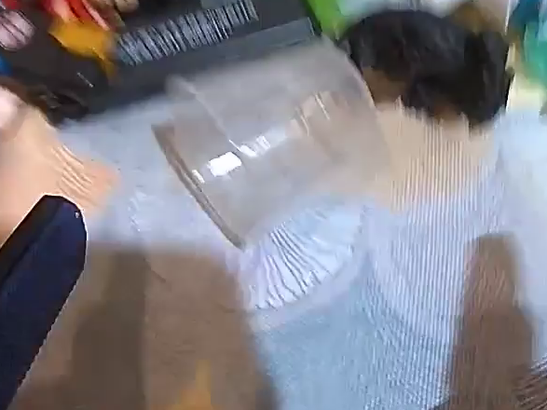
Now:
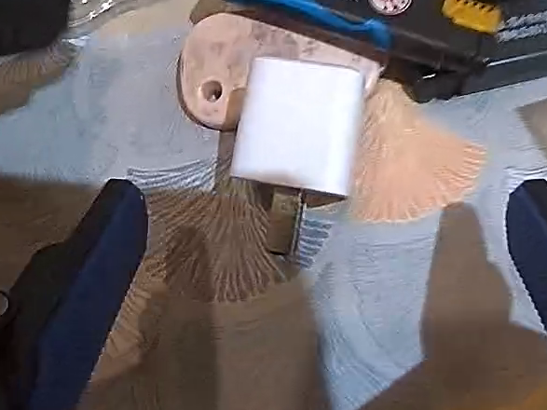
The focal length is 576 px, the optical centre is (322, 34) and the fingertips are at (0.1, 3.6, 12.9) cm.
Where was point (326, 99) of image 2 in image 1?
out of view
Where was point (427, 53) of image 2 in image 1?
[40, 81]
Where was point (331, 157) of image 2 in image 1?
out of view
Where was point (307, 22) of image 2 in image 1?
out of view
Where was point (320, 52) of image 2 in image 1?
out of view
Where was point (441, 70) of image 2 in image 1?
[58, 96]
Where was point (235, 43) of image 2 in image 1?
out of view
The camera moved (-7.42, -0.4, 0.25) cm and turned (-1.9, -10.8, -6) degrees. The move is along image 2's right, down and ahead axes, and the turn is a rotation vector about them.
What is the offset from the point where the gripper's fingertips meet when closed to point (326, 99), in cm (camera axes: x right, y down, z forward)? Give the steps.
In image 1: out of view, so can't triangulate
Depth: about 12.5 cm
Right of the camera = (x - centre x) * depth / focal length = (326 - 322) * 12.5 / 576 = 0.1 cm
Down from the camera = (y - centre y) * depth / focal length = (99 - 34) * 12.5 / 576 = 1.4 cm
From the fingertips = (right, down, depth) - fingertips = (0.1, 1.4, 12.5) - (0.1, 3.6, 12.9) = (0.0, -2.2, -0.4) cm
Is that point where the fingertips would close? no
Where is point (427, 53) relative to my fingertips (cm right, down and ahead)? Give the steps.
In image 1: (40, 81)
Lens distortion: too large to triangulate
Depth: about 14.4 cm
Right of the camera = (x - centre x) * depth / focal length = (427 - 322) * 14.4 / 576 = 2.6 cm
Down from the camera = (y - centre y) * depth / focal length = (53 - 34) * 14.4 / 576 = 0.5 cm
From the fingertips = (right, down, depth) - fingertips = (2.6, 0.5, 14.4) - (0.1, 3.6, 12.9) = (2.5, -3.1, 1.5) cm
Is that point where the fingertips would close? no
